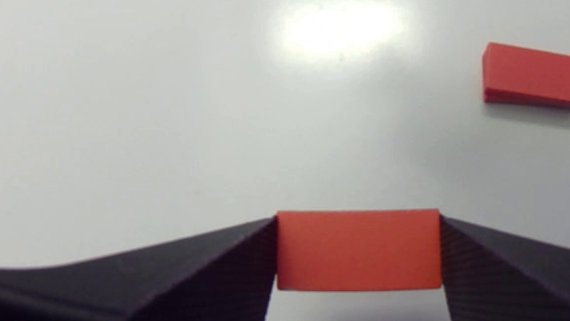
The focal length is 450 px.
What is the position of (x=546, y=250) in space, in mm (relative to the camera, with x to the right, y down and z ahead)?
(54, 21, 83)

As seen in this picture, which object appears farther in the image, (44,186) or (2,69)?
(2,69)

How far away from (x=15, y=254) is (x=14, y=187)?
0.110ft

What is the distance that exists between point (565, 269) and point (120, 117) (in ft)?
0.606

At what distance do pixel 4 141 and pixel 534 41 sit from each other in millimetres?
268

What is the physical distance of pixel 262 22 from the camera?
193 mm

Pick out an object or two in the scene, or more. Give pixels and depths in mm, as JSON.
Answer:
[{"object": "red brick", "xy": [357, 263], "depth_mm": 140}]

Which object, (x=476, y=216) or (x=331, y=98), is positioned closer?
(x=476, y=216)

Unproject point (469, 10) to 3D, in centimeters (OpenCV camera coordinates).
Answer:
(7.9, -6.4, 17.4)

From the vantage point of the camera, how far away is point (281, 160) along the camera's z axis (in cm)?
17.6

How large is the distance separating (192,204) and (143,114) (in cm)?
4.8

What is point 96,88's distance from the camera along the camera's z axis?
0.205 meters

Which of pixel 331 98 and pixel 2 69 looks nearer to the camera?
pixel 331 98

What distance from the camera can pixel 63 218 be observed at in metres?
0.192

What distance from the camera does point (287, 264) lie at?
0.143 meters

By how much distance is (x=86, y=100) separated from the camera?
0.671ft

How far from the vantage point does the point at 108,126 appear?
0.649 ft

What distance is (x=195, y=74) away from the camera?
19.4 cm
